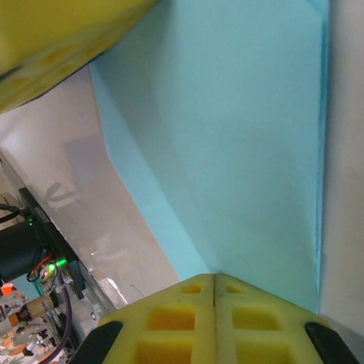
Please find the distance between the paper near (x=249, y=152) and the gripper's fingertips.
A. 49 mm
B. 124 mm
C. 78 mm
A.
